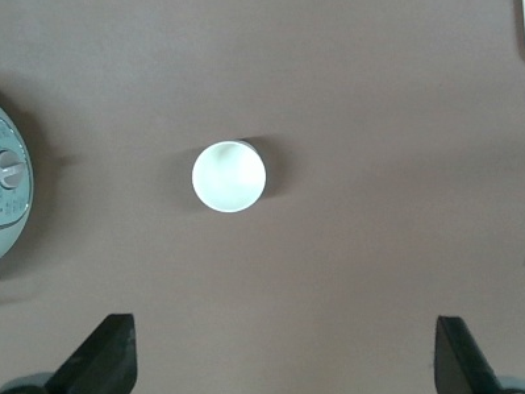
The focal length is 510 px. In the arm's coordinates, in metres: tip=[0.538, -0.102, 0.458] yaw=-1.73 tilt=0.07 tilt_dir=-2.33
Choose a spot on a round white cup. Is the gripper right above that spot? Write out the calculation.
Round white cup: pixel (229, 171)
Where the gripper would land: (288, 154)
Offset right in the picture ≈ -0.062 m
Offset up in the picture ≈ -0.006 m
Picture right, in the arm's axes = (cos(yaw), sin(yaw)) = (cos(-1.73), sin(-1.73)) = (-0.159, -0.987)
Picture up, in the arm's axes = (-sin(yaw), cos(yaw)) = (0.987, -0.159)
Move = offset right * picture right + offset up * picture up = -0.062 * (-0.159, -0.987) + (-0.006) * (0.987, -0.159) = (0.004, 0.062) m
New position = tip + move = (0.538, -0.102) + (0.004, 0.062) = (0.542, -0.040) m
Distance to move = sqrt(0.004^2 + 0.062^2) = 0.062 m
Lined up (within 0.02 m)? 0.062 >= 0.02, so no
